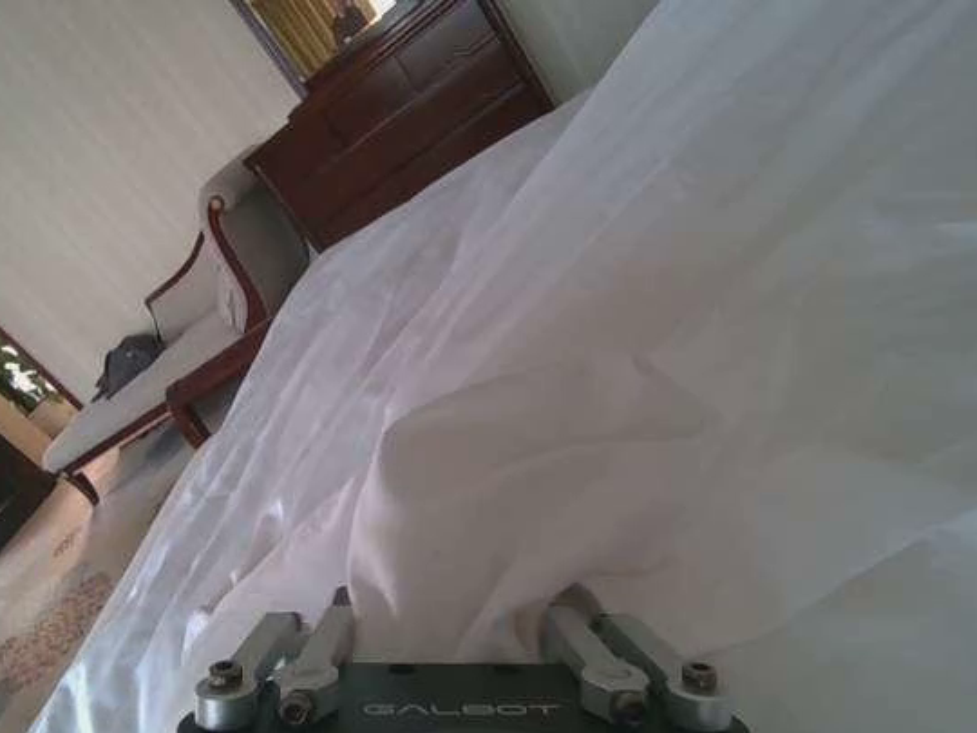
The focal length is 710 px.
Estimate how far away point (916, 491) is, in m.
0.337
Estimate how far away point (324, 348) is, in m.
1.041
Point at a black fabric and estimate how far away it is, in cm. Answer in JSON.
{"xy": [134, 353], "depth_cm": 377.4}
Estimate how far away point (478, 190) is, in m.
1.182
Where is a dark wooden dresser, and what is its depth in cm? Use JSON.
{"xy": [436, 82], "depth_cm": 267.3}
